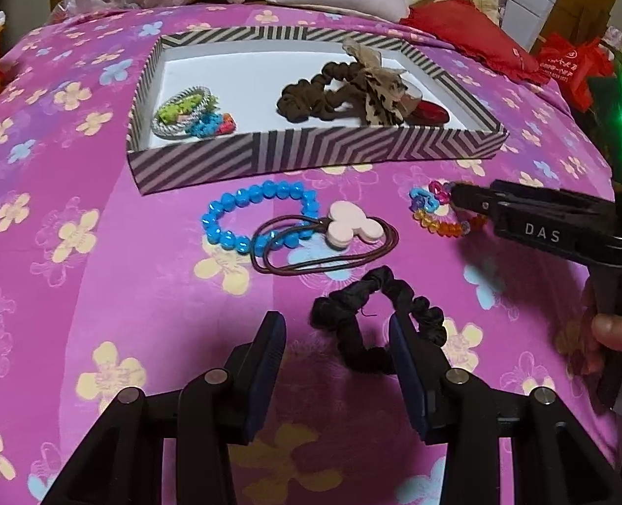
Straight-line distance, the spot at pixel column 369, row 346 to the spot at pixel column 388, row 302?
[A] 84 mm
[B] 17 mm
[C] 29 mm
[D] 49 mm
C
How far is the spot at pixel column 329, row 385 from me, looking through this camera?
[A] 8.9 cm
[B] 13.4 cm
B
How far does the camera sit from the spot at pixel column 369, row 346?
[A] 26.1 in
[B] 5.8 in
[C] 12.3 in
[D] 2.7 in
B
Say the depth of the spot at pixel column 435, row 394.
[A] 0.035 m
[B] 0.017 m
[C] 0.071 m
C
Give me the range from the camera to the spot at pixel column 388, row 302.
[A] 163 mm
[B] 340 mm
A
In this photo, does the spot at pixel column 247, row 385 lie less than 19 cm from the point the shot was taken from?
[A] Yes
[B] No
A
